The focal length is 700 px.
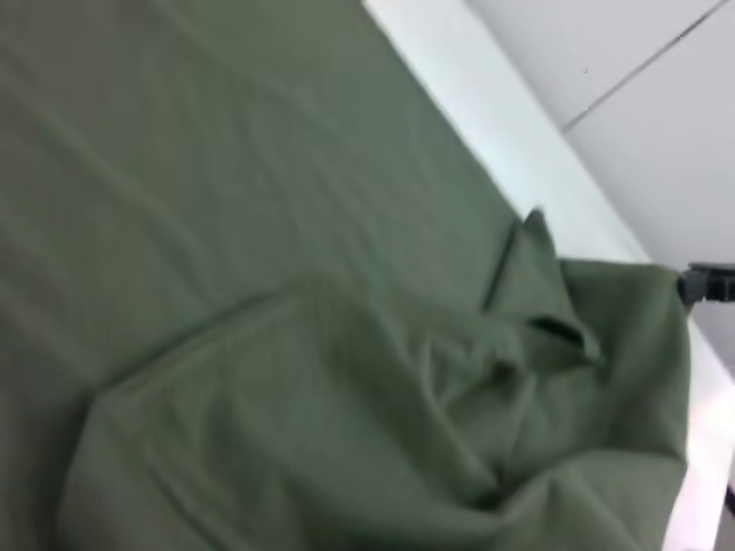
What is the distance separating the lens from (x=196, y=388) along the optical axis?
0.24 meters

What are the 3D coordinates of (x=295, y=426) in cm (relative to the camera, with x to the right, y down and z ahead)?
(-2.4, 5.5, 26.6)

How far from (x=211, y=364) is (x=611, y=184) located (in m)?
0.80

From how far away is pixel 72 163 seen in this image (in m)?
0.26

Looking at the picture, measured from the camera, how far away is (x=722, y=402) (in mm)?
725

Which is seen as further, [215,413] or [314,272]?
[314,272]

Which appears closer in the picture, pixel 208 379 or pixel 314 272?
pixel 208 379

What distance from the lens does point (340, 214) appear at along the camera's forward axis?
1.239 feet

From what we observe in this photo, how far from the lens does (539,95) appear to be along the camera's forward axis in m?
0.95

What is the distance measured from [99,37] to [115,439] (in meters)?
0.19

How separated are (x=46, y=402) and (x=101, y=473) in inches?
1.01

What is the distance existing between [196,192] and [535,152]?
513 millimetres

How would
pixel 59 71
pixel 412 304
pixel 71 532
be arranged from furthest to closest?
pixel 412 304
pixel 59 71
pixel 71 532

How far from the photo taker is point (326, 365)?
0.30 metres

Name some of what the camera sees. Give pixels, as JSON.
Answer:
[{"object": "folded cloth", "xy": [379, 426]}]

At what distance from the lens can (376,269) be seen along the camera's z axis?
371 mm

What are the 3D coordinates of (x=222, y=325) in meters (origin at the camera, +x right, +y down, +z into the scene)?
(-0.052, 0.017, 0.267)

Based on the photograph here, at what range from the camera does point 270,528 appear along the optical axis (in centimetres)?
23.5
